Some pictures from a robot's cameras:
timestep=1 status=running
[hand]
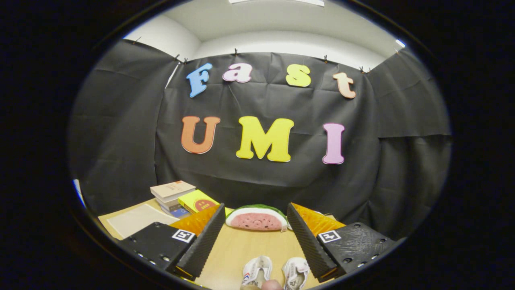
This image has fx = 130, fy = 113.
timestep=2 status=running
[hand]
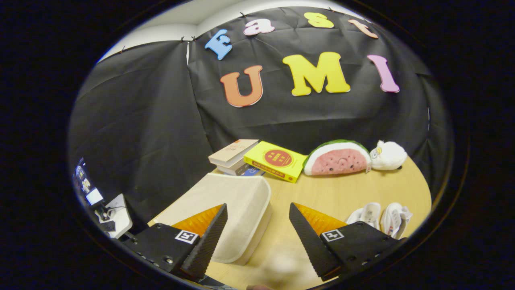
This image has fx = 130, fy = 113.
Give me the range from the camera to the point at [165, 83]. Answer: Roughly 65.4 centimetres.
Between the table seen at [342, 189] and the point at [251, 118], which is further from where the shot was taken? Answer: That would be the point at [251, 118].
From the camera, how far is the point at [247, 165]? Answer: I'd estimate 62.9 centimetres.
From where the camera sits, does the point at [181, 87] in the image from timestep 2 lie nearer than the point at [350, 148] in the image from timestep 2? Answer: Nope
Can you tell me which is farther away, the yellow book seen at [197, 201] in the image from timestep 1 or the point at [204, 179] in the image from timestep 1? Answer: The point at [204, 179] in the image from timestep 1 is the more distant one.
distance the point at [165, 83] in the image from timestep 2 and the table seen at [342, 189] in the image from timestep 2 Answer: Straight line: 129.8 centimetres.
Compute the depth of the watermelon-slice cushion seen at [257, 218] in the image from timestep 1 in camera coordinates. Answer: Close to 49.8 centimetres.
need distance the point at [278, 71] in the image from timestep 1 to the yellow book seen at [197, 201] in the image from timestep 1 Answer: 112.8 centimetres
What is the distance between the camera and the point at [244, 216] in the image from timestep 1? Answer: It's about 50.2 centimetres away.
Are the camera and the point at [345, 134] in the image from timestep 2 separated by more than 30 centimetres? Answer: Yep
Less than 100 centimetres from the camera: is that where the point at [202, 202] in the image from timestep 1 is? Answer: Yep
